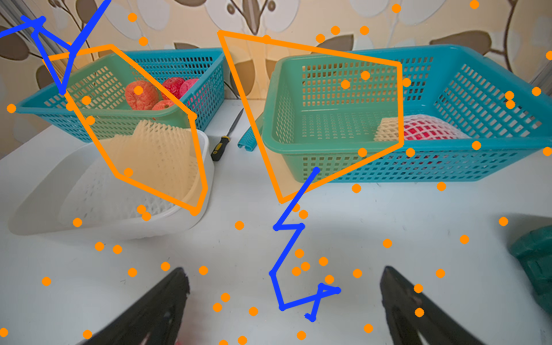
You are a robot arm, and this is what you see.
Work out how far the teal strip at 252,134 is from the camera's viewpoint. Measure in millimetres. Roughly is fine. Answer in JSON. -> {"result_mm": 394}
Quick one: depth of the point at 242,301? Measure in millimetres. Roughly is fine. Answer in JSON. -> {"result_mm": 222}
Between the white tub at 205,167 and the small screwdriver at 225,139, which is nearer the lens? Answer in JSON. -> {"result": "white tub"}
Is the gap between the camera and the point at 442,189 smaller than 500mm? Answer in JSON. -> {"result": true}
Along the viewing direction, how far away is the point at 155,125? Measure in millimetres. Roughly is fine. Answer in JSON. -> {"result_mm": 315}
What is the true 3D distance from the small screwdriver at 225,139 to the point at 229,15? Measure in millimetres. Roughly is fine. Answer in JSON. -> {"result_mm": 253}
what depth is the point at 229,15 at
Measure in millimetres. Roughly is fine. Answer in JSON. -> {"result_mm": 418}
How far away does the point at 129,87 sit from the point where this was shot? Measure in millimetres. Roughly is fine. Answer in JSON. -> {"result_mm": 471}
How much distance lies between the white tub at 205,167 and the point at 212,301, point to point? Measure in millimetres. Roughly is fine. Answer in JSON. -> {"result_mm": 163}
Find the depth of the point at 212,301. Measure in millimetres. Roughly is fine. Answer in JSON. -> {"result_mm": 226}
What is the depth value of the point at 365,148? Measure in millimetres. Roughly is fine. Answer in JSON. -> {"result_mm": 218}
